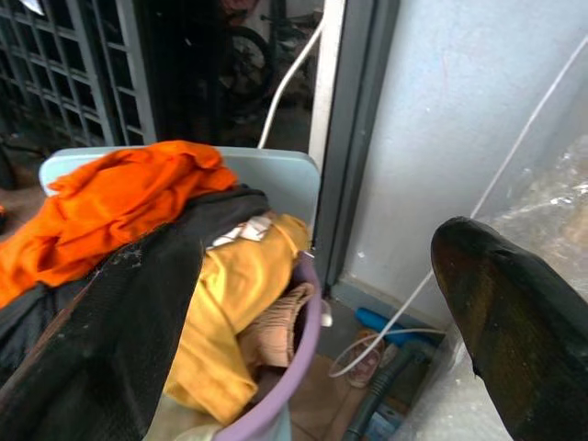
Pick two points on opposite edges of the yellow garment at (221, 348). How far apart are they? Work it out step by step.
True size ≈ 15.0 cm
Opposite edges: (200, 408), (260, 240)
Size in pixels = √((260 - 200)² + (408 - 240)²) = 178 px
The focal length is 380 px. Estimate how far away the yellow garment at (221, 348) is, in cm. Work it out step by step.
Depth = focal length · true size / size in pixels = 380 · 15.0 / 178 = 32.0 cm
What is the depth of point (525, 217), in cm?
21.2
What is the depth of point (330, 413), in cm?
88.6
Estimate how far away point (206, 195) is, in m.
0.38
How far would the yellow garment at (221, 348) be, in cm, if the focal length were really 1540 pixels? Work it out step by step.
Depth = focal length · true size / size in pixels = 1540 · 15.0 / 178 = 129.8 cm
